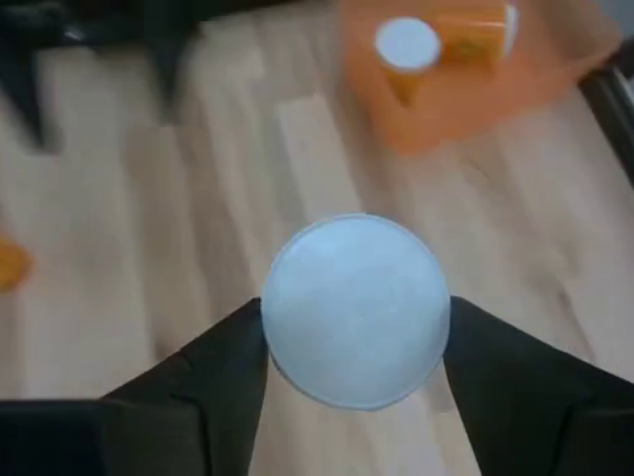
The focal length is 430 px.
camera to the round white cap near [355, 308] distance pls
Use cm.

about 9.8 cm

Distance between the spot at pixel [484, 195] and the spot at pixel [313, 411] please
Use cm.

about 21.6 cm

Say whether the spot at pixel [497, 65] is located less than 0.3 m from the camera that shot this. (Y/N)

N

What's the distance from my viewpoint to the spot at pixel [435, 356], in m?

about 0.097 m

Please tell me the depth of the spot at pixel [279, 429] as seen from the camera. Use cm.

about 28.7 cm

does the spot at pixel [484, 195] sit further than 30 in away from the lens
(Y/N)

N

